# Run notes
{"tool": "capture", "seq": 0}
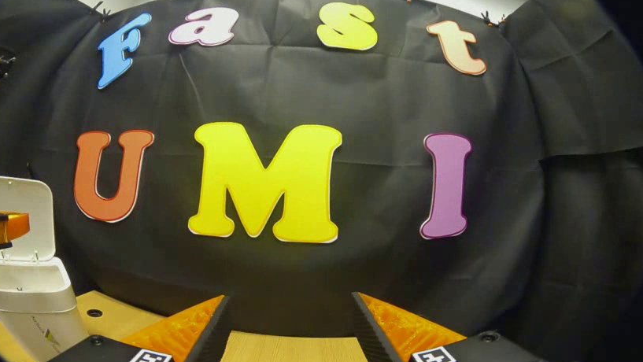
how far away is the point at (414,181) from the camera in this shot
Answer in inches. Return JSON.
{"result_in": 21.5}

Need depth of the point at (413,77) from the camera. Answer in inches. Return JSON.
{"result_in": 24.1}

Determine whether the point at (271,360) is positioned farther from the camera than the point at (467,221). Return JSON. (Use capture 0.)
{"result": false}

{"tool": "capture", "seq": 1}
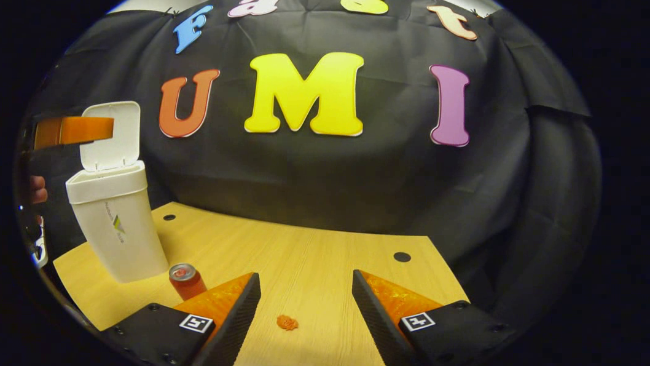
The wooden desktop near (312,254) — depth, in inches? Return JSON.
{"result_in": 20.5}

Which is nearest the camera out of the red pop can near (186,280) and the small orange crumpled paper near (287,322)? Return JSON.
{"result": "red pop can"}

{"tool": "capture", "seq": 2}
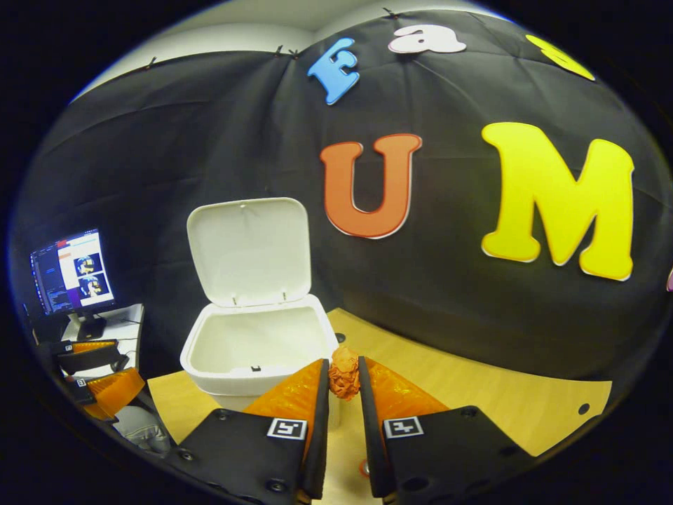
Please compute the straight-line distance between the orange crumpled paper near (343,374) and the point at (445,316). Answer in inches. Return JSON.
{"result_in": 17.0}

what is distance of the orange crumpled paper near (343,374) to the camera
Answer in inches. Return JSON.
{"result_in": 4.5}

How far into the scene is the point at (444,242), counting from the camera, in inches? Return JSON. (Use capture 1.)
{"result_in": 24.4}

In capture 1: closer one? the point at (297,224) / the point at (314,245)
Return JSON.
{"result": "point at (314,245)"}

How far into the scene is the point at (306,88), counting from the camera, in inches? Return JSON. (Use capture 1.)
{"result_in": 19.1}

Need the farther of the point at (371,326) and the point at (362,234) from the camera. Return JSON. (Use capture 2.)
{"result": "point at (371,326)"}

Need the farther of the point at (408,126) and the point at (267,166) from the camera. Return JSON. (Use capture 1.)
{"result": "point at (267,166)"}

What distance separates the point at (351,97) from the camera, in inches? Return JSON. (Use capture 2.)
{"result_in": 18.5}

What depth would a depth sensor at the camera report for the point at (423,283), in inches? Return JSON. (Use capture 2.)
{"result_in": 18.7}

